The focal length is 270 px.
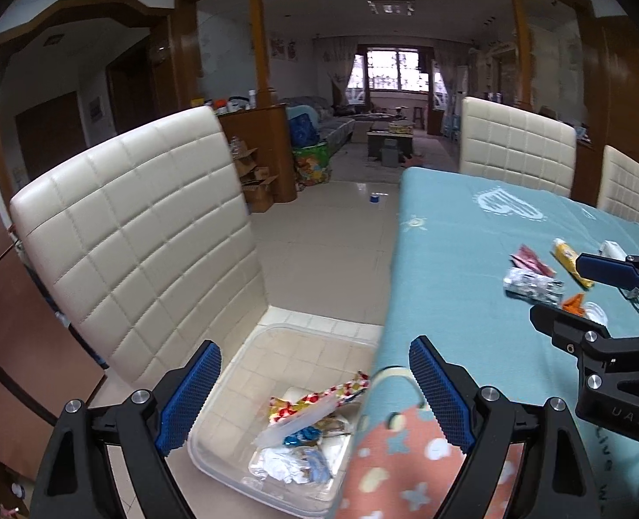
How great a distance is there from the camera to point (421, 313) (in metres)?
0.231

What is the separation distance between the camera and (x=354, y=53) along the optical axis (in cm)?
423.0

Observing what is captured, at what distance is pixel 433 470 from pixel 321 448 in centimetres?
30.3

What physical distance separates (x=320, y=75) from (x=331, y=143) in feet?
9.254

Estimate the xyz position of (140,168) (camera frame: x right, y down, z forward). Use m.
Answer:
(-0.254, -0.132, 0.302)

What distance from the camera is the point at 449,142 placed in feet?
13.814

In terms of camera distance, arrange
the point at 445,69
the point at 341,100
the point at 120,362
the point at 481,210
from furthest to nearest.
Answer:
the point at 341,100 → the point at 445,69 → the point at 481,210 → the point at 120,362

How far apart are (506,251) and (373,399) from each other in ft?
0.875

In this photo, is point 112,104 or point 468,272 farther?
point 112,104

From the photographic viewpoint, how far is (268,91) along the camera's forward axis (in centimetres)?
181.3

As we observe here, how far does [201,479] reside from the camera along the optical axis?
0.585 m

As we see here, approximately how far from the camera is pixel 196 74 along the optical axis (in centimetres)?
183.4

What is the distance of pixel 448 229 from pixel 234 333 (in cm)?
46.3

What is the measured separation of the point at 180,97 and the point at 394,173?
2.297 metres

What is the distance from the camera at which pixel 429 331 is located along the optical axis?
213 millimetres

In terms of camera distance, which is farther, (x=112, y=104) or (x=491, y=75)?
(x=491, y=75)

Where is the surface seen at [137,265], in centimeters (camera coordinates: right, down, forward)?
(-25.3, 0.6, 31.1)

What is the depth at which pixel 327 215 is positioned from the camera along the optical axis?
2.021m

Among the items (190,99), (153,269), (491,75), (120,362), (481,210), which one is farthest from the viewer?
(491,75)

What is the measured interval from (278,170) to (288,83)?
260.0 centimetres

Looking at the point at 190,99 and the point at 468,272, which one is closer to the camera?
the point at 468,272

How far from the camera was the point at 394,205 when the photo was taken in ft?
6.897

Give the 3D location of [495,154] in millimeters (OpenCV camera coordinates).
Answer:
(478, -288, 571)
